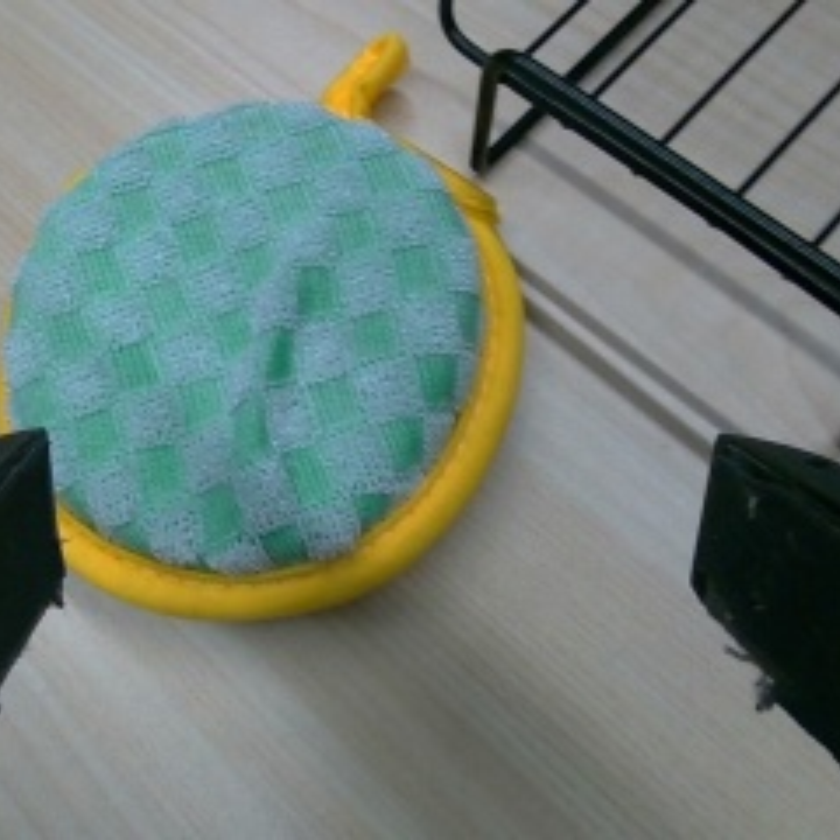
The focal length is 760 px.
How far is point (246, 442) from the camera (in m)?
0.14
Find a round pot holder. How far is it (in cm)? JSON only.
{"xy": [264, 344], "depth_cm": 15.0}
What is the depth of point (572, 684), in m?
0.16
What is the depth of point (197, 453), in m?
0.15
